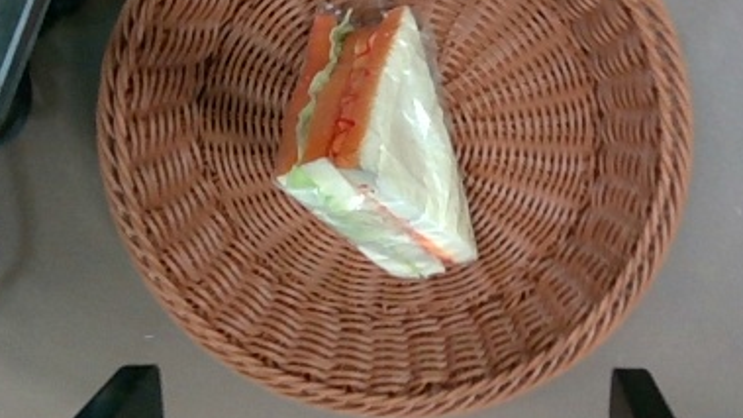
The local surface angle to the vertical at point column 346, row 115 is 21°.
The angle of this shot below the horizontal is 70°.
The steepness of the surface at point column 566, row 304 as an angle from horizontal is 65°.
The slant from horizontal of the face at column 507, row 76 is 8°.
